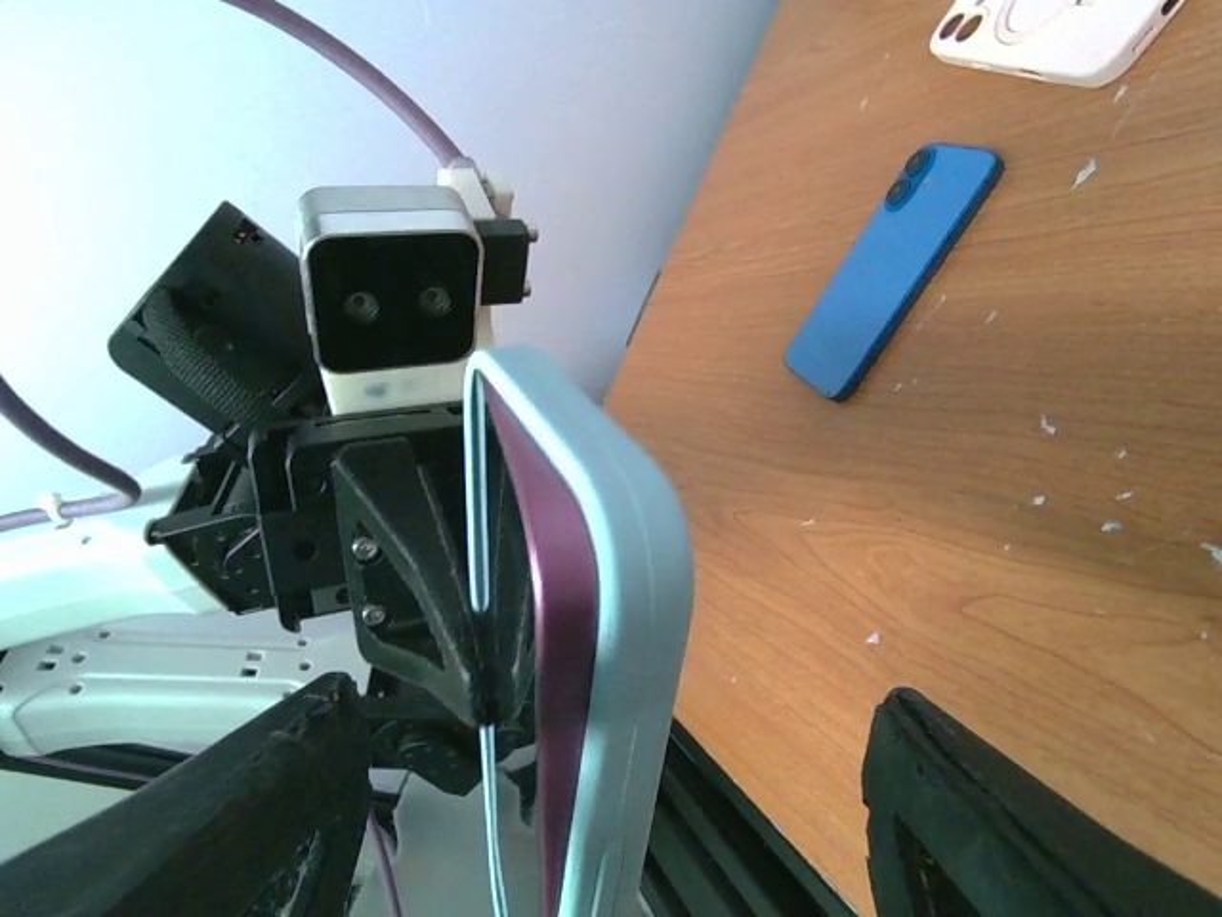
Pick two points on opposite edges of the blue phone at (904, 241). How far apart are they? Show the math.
Actual size ~ 14.6 cm
Endpoints: (808, 383), (968, 148)
Size in pixels = sqrt((968 - 808)**2 + (383 - 148)**2) = 284 px
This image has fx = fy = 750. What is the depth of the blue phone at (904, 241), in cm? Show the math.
Depth = focal length * actual size / size in pixels = 750 * 14.6 / 284 = 38.6 cm
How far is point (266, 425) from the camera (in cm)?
21.0
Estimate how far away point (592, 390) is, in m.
0.793
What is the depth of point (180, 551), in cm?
30.9
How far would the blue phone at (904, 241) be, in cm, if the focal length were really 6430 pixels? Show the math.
Depth = focal length * actual size / size in pixels = 6430 * 14.6 / 284 = 330.6 cm
